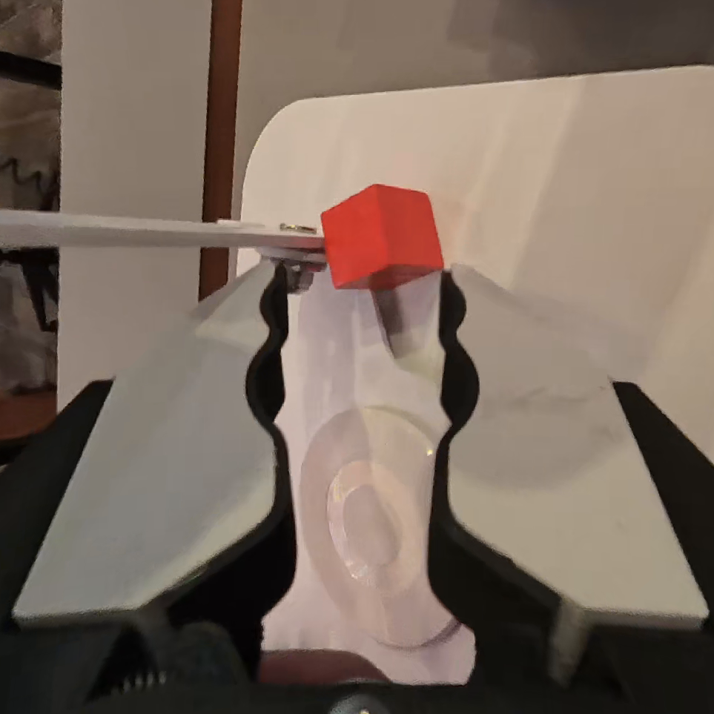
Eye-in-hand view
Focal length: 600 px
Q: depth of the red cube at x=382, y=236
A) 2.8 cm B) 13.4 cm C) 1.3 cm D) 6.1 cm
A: B
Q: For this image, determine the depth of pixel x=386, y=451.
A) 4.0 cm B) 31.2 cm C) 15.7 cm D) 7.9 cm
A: C
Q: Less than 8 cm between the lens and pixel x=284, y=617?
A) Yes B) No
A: B
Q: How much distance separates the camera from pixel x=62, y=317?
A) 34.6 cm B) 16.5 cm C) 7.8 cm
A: A
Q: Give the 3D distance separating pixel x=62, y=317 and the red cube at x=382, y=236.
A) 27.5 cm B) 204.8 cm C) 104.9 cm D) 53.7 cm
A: A
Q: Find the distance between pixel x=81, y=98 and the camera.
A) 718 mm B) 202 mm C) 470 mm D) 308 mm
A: D
